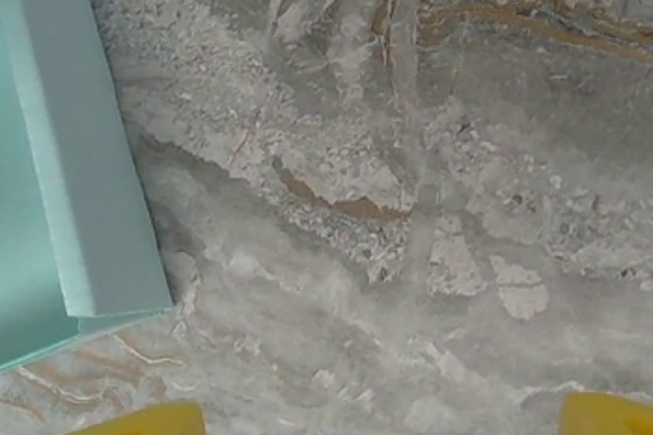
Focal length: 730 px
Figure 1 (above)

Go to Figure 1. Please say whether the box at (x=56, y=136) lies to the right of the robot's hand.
No
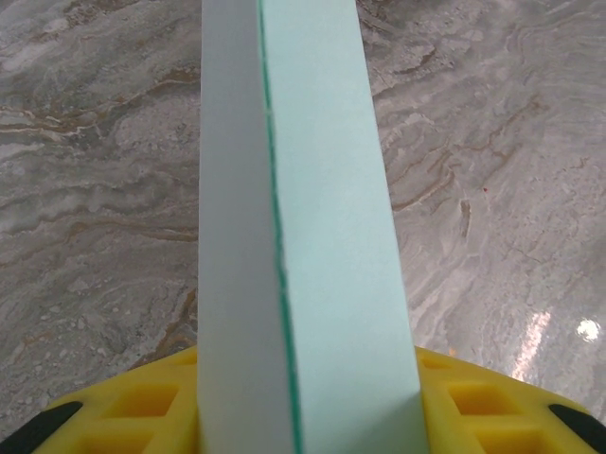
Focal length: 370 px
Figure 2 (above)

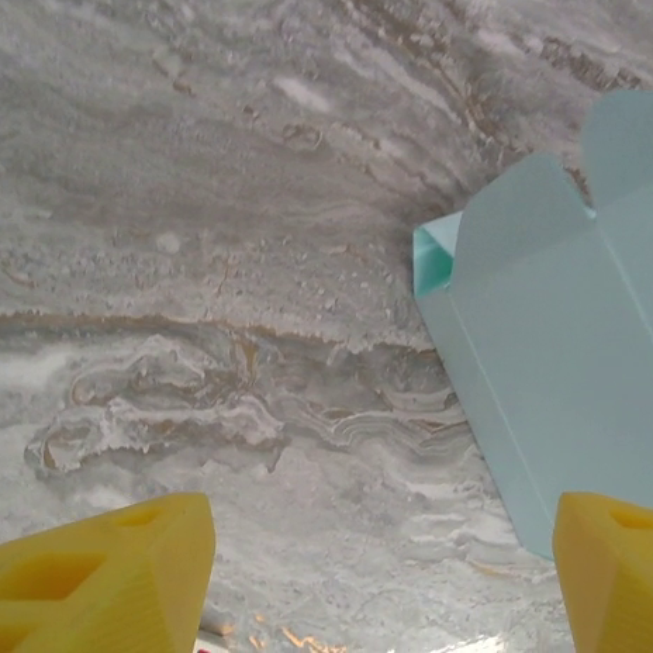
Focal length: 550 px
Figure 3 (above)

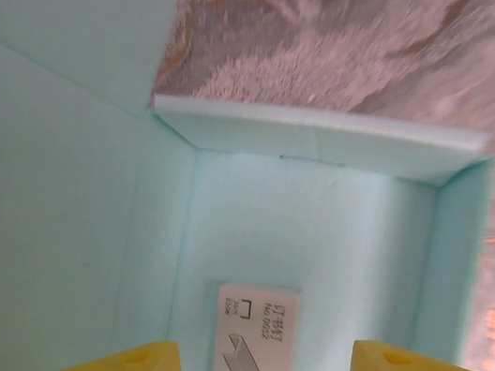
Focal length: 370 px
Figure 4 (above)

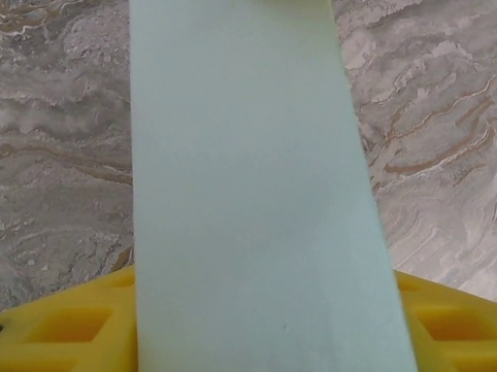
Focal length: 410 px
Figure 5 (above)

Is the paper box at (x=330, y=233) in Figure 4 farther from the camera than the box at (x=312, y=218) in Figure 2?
Yes
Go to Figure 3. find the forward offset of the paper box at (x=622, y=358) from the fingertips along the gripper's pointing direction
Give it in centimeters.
10
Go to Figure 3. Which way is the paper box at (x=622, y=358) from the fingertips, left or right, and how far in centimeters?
8 to the right
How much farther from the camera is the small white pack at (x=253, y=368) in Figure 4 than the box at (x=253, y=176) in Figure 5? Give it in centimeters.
7
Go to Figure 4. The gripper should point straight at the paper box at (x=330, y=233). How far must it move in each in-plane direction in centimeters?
3 to the right, 0 up
